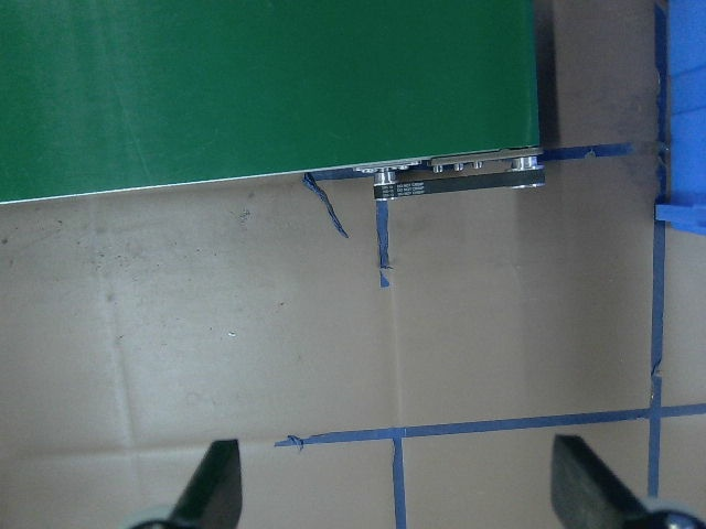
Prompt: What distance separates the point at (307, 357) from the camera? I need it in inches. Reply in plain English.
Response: Looking through the camera, the point at (307, 357) is about 18.3 in away.

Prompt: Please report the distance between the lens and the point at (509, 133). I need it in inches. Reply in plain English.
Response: The range from the camera to the point at (509, 133) is 14.2 in.

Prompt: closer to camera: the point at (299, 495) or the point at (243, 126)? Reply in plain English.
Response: Comparing the point at (299, 495) with the point at (243, 126), the nearer to the camera is the point at (243, 126).

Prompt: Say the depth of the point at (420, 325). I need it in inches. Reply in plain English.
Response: The estimated depth of the point at (420, 325) from the camera is 18.0 in.

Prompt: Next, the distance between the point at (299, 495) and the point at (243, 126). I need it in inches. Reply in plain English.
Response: The straight-line distance between the point at (299, 495) and the point at (243, 126) is 13.4 in.

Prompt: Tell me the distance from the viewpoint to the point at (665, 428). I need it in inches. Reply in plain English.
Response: In this image, the depth of the point at (665, 428) is roughly 18.6 in.

